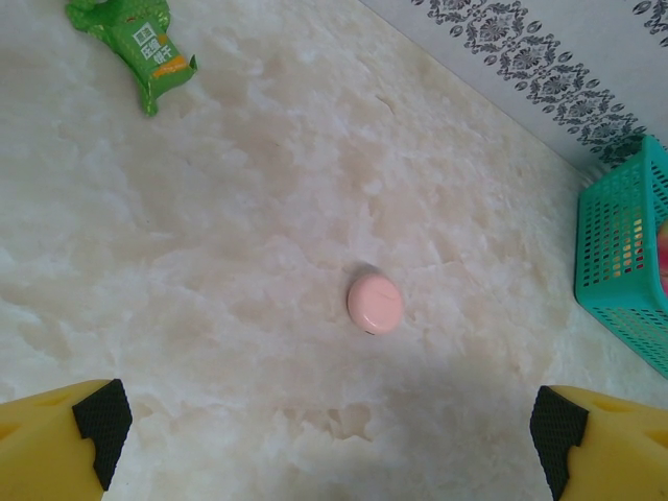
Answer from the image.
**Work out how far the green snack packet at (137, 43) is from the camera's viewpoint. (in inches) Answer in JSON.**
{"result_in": 10.8}

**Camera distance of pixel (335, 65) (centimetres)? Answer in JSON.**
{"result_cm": 40.1}

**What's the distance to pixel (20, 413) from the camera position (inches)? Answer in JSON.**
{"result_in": 3.0}

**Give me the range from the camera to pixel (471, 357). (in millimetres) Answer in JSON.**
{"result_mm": 398}

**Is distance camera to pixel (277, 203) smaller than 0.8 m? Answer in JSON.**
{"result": true}

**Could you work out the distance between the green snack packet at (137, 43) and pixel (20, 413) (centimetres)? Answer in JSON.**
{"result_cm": 27.1}

